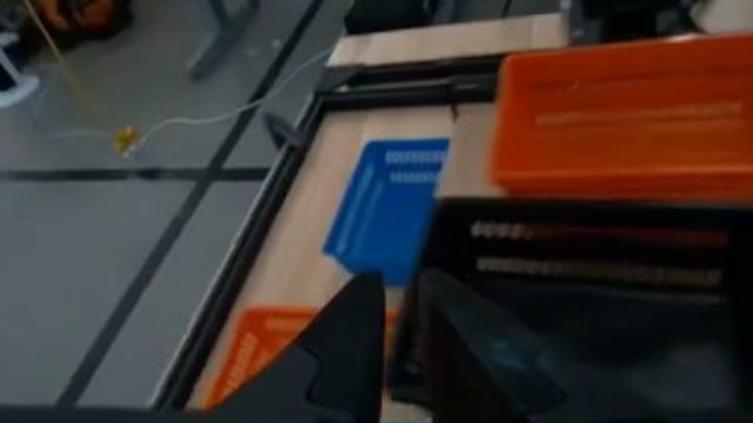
To keep a napkin apart from the orange basket seen at 671,119, which side of the photo, right or left, should it be placed on?
Left.
Which direction of camera yaw, right or left, would bring the black basket seen at 627,269 closer to the middle of the image?
Right.
